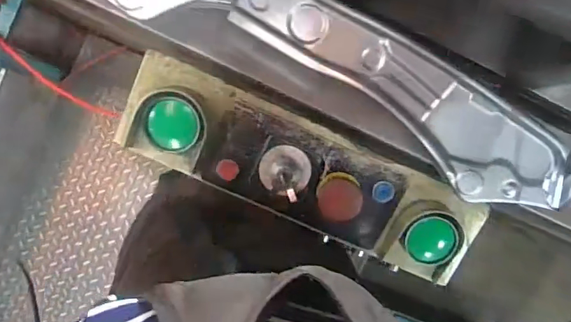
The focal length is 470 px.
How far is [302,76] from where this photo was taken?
0.631 m

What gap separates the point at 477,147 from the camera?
55.7 centimetres

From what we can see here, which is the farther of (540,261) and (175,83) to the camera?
(540,261)

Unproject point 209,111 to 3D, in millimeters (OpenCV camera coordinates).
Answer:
(-100, -65, 625)

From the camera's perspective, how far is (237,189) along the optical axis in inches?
24.85

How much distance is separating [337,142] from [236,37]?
19.1 cm

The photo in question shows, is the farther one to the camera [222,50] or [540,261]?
[540,261]

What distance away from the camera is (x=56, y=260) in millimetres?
1327

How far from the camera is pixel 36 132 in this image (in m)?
1.356

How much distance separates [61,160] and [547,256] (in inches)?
71.88

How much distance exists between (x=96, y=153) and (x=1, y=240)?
13.77 inches

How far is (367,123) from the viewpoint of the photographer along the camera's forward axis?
0.633 m

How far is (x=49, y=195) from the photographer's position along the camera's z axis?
1338 mm

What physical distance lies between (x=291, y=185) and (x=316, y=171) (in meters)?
0.039

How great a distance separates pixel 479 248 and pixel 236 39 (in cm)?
189.3

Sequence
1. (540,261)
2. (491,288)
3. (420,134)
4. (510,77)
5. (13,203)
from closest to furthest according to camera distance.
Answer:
(420,134), (510,77), (13,203), (540,261), (491,288)

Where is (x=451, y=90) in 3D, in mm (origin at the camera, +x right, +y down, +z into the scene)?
(187, -79, 532)

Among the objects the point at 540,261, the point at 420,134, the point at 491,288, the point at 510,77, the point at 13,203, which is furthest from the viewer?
the point at 491,288

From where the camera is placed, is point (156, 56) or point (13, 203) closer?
point (156, 56)

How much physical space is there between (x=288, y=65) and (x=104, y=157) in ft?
2.932

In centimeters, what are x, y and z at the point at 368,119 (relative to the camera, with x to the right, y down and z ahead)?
(11.1, -5.5, 63.1)

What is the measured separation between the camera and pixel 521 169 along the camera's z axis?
540 mm

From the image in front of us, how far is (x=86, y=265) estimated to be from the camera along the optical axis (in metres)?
1.344
